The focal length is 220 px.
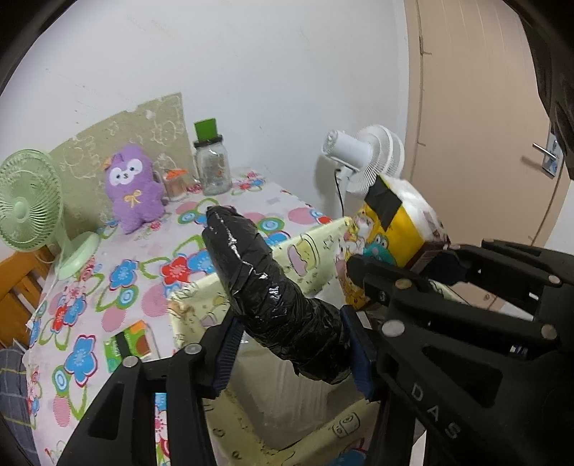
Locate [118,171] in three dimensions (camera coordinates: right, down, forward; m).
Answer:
(-0.405, -0.188, 0.383)

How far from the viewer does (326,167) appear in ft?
2.77

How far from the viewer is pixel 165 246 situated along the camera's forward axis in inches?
14.63

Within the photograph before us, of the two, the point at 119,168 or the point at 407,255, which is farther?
the point at 119,168

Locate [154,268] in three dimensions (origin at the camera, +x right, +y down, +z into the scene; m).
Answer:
(-0.231, 0.030, 0.327)

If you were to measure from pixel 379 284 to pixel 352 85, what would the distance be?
2.977ft

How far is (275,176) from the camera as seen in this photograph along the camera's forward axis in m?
0.74

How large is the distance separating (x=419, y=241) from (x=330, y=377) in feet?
0.24

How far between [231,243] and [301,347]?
0.05m

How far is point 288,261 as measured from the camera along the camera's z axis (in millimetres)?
207

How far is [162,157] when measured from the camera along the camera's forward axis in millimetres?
497

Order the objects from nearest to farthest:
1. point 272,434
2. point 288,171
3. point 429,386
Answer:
1. point 429,386
2. point 272,434
3. point 288,171

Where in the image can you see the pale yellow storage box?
[316,247]

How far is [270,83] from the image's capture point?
535 millimetres

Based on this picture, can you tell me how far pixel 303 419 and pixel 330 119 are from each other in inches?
34.30

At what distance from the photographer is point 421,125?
0.83m

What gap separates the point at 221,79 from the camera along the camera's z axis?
457 mm
